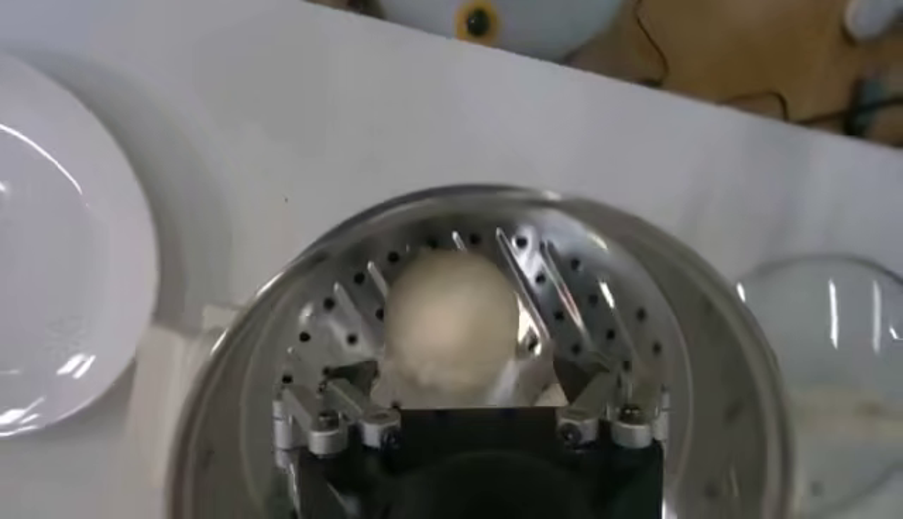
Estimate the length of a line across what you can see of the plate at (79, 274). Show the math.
True size ≈ 24.8 cm
Opposite edges: (79, 103), (79, 409)
Size in pixels = 409 − 103 = 306 px
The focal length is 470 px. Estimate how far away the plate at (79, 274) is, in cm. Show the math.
Distance from the camera = focal length × true size ÷ size in pixels = 470 × 24.8 ÷ 306 = 38.1 cm
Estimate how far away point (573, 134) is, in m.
0.407
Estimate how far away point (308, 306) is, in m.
0.266
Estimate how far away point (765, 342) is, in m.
0.220
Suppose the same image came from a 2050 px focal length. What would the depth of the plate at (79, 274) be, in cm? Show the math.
Distance from the camera = focal length × true size ÷ size in pixels = 2050 × 24.8 ÷ 306 = 166.1 cm
